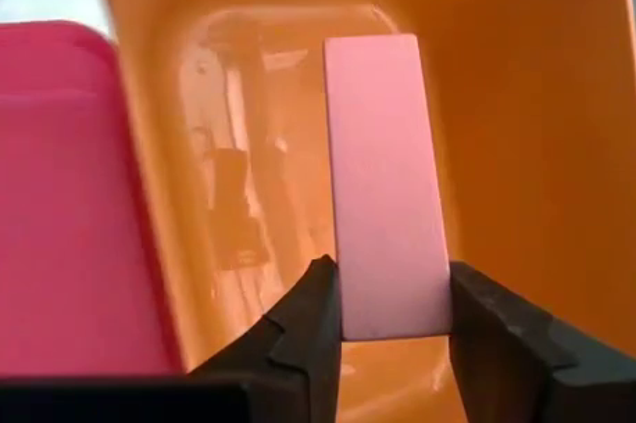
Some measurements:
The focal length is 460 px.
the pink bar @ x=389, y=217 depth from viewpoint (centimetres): 10.1
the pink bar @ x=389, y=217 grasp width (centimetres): 2.3
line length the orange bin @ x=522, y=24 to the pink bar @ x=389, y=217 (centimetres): 16.0
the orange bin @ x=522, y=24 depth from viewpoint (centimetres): 21.2
